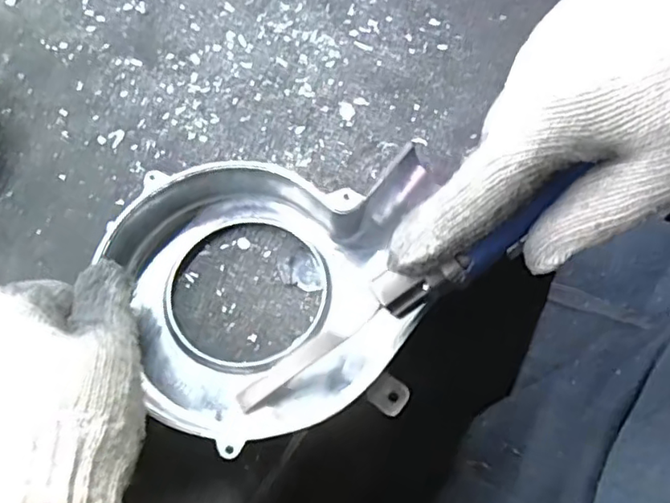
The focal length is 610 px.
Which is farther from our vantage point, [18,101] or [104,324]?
[18,101]

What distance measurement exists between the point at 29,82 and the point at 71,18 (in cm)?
5.7

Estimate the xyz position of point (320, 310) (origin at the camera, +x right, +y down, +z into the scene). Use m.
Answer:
(-0.008, 0.031, 0.319)

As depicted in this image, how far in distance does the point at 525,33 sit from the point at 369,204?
0.573ft

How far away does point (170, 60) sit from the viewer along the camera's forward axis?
40.0 centimetres

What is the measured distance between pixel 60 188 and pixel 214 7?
0.165 m

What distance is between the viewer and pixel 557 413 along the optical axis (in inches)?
15.38

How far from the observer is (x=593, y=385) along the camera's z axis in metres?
0.386

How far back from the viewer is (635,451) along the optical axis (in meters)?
0.292

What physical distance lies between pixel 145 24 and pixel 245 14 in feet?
0.225

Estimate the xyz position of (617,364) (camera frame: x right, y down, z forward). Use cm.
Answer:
(18.0, 7.2, 38.7)

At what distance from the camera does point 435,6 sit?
0.412 m

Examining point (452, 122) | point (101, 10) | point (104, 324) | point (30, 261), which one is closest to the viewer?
point (104, 324)

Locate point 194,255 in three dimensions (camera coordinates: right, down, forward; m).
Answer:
(-0.078, 0.002, 0.336)

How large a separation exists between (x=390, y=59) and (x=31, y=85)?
0.233m

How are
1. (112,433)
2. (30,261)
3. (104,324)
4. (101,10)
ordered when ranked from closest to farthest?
(112,433)
(104,324)
(30,261)
(101,10)

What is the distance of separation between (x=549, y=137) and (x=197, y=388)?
0.200 meters

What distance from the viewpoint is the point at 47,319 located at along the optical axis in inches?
9.65

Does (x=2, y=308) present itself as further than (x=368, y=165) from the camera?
No

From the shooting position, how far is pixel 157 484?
0.282m

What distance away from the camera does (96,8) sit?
42.1 cm

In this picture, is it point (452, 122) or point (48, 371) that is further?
point (452, 122)

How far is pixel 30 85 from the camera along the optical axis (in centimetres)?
39.3
